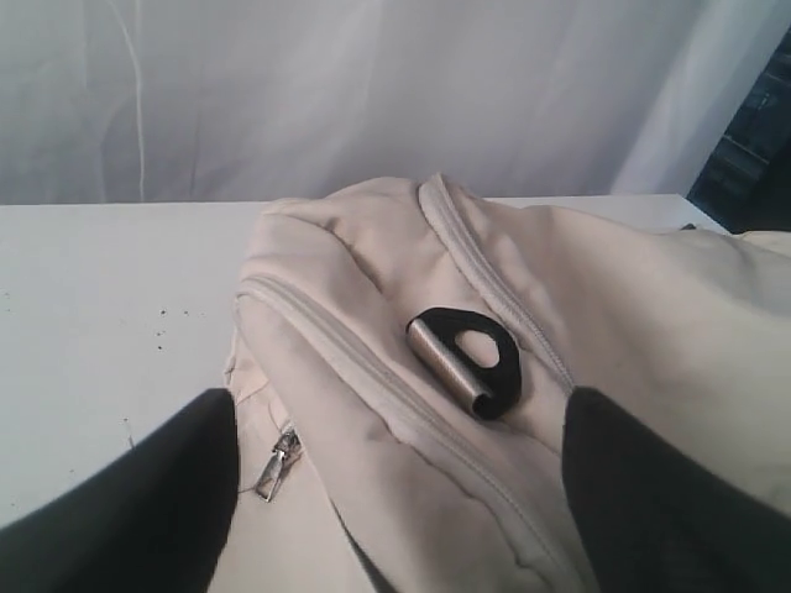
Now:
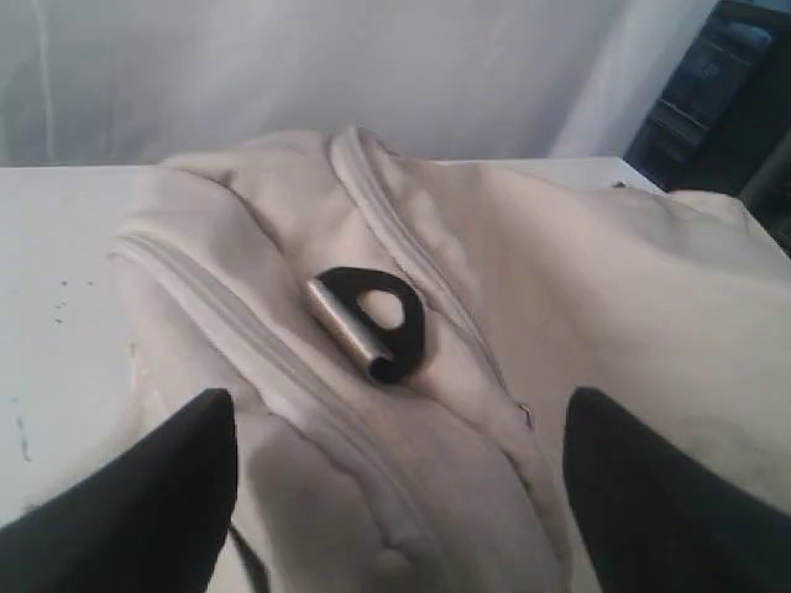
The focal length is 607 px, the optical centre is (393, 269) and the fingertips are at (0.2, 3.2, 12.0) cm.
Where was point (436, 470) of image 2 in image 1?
[548, 501]
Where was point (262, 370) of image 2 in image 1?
[387, 402]
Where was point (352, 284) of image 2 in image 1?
[450, 324]
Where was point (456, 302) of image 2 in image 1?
[544, 342]
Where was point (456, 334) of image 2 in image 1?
[547, 373]
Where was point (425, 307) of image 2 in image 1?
[518, 347]
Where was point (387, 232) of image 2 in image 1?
[477, 275]
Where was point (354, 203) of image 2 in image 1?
[445, 247]
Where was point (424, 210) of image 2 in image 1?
[509, 254]
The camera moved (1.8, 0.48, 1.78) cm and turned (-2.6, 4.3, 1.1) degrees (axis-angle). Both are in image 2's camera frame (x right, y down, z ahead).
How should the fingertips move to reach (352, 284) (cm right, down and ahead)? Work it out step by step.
In image 1: (450, 324)
Lens distortion: small
Without the rotation = (450, 324) rotated by (2.6, -4.3, -1.1) degrees = (405, 295)
Parallax in x = 405 - 352 = 53 px
Pixels from centre = 405 - 393 = 12 px
Depth = (focal length * move right - pixels from centre * move ahead) / parallax = (607 * 1.8 - 12 * 1.78) / 53 = (1092.6 - 21.36) / 53 = 1071.24 / 53 = 20.2 cm
Right of the camera = (x - centre x) * depth / focal length = (352 - 393) * 20.2 / 607 = -1.4 cm
Down from the camera = (y - centre y) * depth / focal length = (284 - 269) * 20.2 / 607 = 0.5 cm
From the fingertips = (right, down, depth) - fingertips = (-1.4, 0.5, 20.2) - (0.2, 3.2, 12.0) = (-1.6, -2.7, 8.2) cm
If I closed now, would that point be between the fingertips? no
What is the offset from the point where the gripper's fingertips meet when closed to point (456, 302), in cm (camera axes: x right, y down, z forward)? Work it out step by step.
In image 1: (544, 342)
Lens distortion: small
Without the rotation = (544, 342) rotated by (2.6, -4.3, -1.1) degrees = (497, 311)
Parallax in x = 497 - 456 = 41 px
Pixels from centre = 497 - 393 = 104 px
Depth = (focal length * move right - pixels from centre * move ahead) / parallax = (607 * 1.8 - 104 * 1.78) / 41 = (1092.6 - 185.12) / 41 = 907.48 / 41 = 22.1 cm
Right of the camera = (x - centre x) * depth / focal length = (456 - 393) * 22.1 / 607 = 2.3 cm
Down from the camera = (y - centre y) * depth / focal length = (302 - 269) * 22.1 / 607 = 1.2 cm
From the fingertips = (right, down, depth) - fingertips = (2.3, 1.2, 22.1) - (0.2, 3.2, 12.0) = (2.1, -2.0, 10.1) cm
If I closed now, would that point be between the fingertips? no
